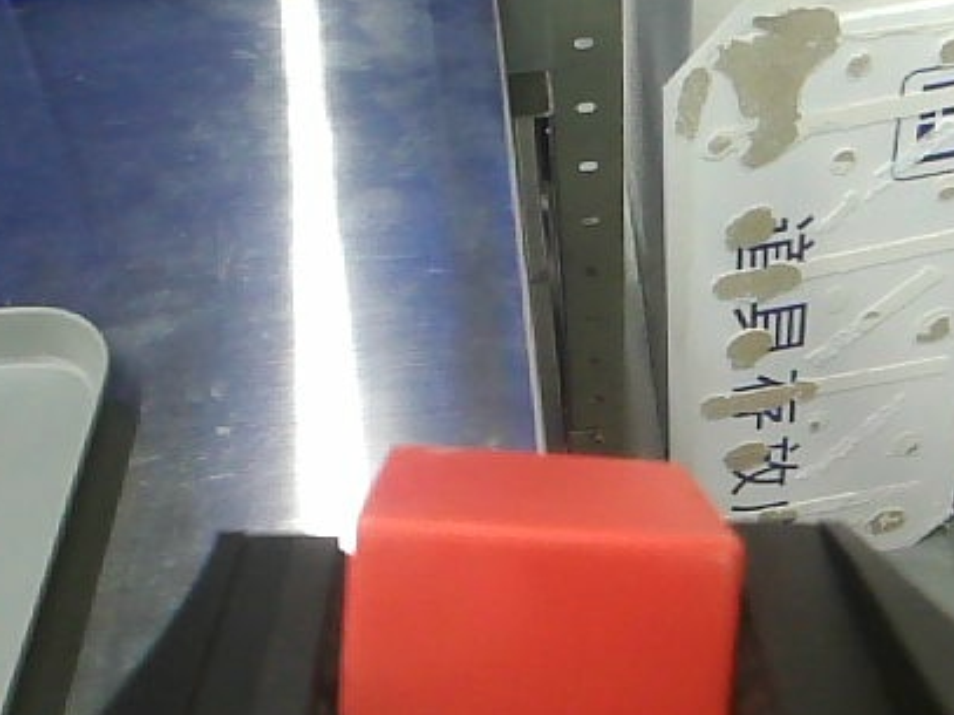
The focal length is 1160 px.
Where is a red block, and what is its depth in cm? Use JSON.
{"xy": [542, 610], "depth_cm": 9.4}
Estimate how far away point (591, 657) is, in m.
0.10
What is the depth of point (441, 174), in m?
0.43
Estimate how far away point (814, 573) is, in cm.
10.5
